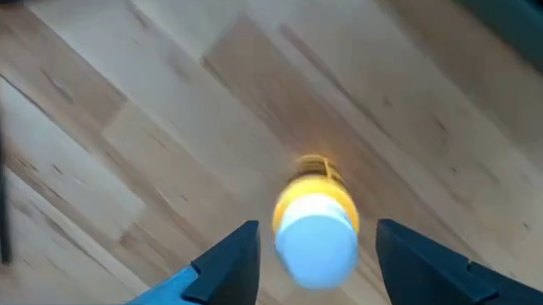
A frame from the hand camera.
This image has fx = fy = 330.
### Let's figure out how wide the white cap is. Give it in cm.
2.4

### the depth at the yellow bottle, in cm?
10.5

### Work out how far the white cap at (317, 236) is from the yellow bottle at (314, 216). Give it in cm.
0.6

